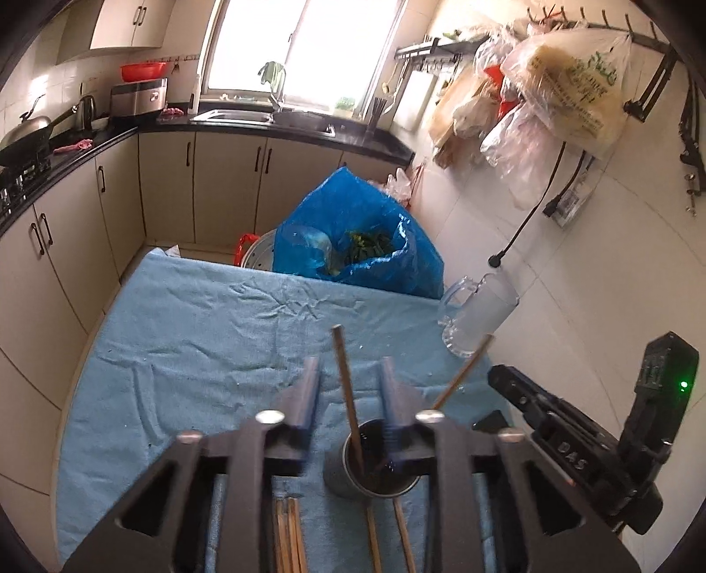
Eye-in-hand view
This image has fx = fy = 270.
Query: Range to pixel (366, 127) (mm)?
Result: The camera is 1482 millimeters from pixel (366, 127).
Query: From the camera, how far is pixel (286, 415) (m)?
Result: Maybe 0.080 meters.
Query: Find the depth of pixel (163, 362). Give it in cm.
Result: I'd estimate 29.4 centimeters.
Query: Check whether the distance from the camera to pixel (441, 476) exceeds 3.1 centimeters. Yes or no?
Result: yes
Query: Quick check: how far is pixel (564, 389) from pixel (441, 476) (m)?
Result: Looks like 0.554 meters.
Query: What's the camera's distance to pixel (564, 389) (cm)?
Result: Close to 39.7 centimeters.
